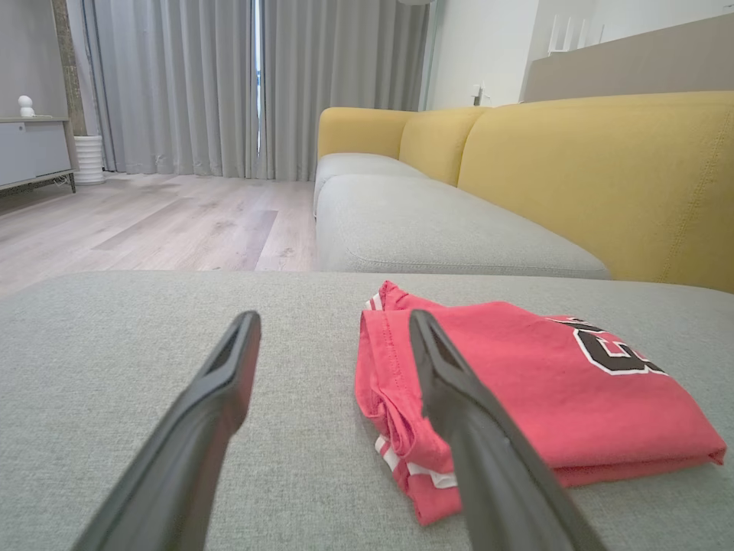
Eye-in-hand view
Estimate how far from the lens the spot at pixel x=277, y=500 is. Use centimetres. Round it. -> 19 cm.
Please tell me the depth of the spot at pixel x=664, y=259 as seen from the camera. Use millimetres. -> 734 mm.
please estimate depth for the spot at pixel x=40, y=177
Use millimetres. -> 2087 mm.
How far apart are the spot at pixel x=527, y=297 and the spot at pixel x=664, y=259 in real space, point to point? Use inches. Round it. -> 18 in.
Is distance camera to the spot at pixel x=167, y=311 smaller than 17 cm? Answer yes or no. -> No.
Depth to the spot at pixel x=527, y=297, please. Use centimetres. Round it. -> 45 cm.
